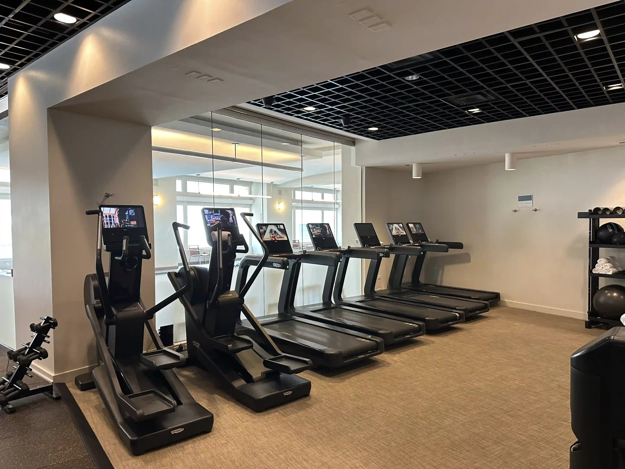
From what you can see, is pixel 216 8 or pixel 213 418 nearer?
pixel 216 8

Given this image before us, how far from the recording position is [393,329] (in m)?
5.24

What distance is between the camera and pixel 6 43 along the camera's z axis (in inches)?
149

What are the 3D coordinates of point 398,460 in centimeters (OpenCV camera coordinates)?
(58, 152, 284)

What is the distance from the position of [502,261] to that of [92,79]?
290 inches

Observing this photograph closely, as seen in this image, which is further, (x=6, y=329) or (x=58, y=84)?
(x=6, y=329)

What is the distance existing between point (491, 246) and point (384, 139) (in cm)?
300

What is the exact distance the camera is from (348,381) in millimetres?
4250

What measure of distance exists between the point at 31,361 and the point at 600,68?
6063mm

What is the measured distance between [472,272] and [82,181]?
7159mm

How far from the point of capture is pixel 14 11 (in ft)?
10.6

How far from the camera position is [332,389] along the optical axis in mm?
4031

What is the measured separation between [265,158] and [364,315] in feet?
9.49

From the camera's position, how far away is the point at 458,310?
645 cm

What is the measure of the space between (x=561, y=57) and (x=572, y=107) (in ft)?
6.64

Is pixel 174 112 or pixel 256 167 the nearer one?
pixel 174 112

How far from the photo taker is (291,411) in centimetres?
355

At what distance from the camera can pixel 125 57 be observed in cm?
315

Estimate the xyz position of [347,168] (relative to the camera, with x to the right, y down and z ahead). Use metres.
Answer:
(0.68, -1.29, 8.26)

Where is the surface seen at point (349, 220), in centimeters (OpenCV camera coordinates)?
(72, -27, 825)

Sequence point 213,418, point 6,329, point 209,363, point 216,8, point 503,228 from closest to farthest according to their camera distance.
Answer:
1. point 216,8
2. point 213,418
3. point 209,363
4. point 6,329
5. point 503,228

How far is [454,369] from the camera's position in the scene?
4.59m

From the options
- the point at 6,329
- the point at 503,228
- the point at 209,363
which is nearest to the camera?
the point at 209,363
